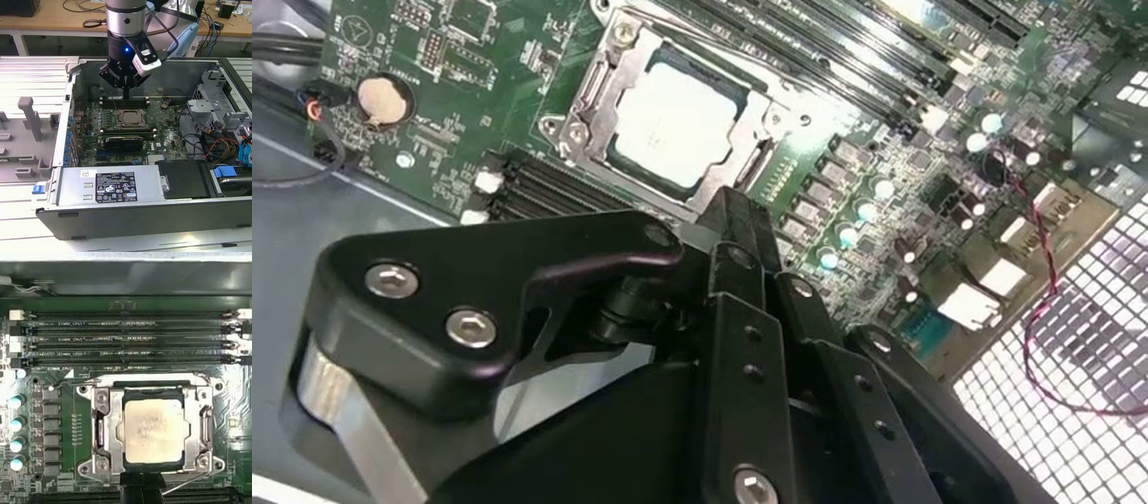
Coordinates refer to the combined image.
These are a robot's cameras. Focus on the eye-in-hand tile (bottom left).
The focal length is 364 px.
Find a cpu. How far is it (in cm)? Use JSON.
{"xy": [154, 431], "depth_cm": 24.6}
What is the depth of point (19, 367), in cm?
23.0
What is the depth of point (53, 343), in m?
0.247
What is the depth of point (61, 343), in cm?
24.8
